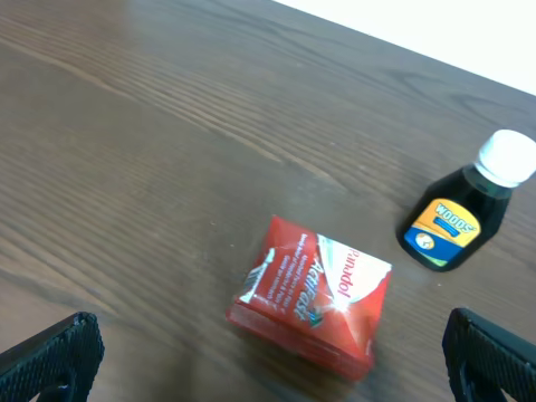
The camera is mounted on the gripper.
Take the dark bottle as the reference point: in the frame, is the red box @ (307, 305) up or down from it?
down
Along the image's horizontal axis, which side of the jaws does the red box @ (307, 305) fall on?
right
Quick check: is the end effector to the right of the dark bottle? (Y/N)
N
